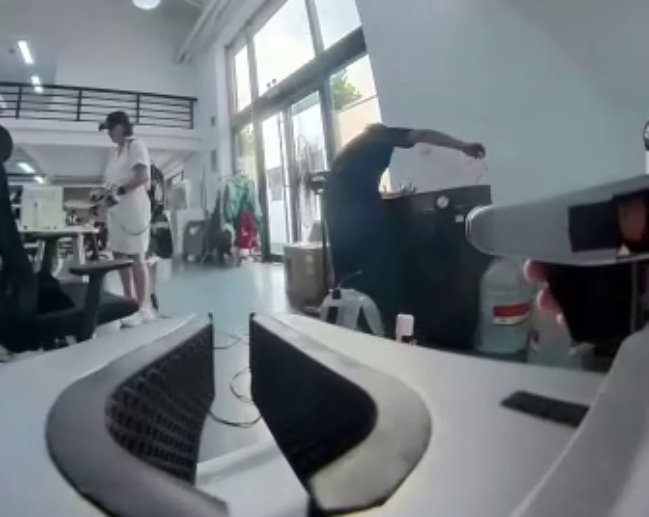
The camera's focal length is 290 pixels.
Tell me the distance from the viewpoint to the point at (412,108).
Roughly 8.0 ft.

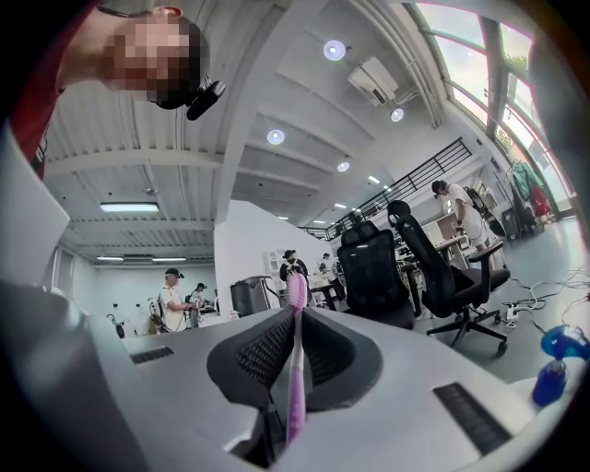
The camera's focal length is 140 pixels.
Tell me the distance from the viewpoint to the point at (322,216).
Roughly 30.7 ft.

